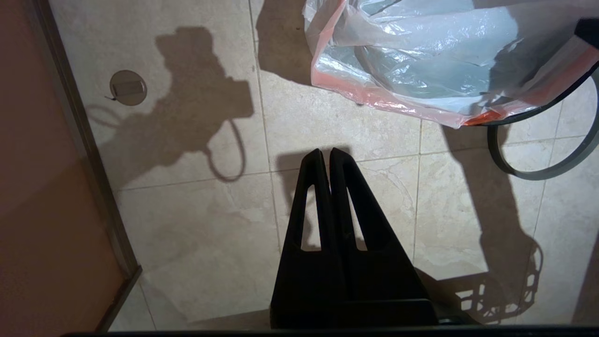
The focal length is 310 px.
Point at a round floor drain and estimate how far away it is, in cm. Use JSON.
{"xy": [127, 87], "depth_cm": 52.0}
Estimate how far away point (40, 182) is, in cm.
42.4
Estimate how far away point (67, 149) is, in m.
0.485
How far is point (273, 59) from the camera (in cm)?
53.1
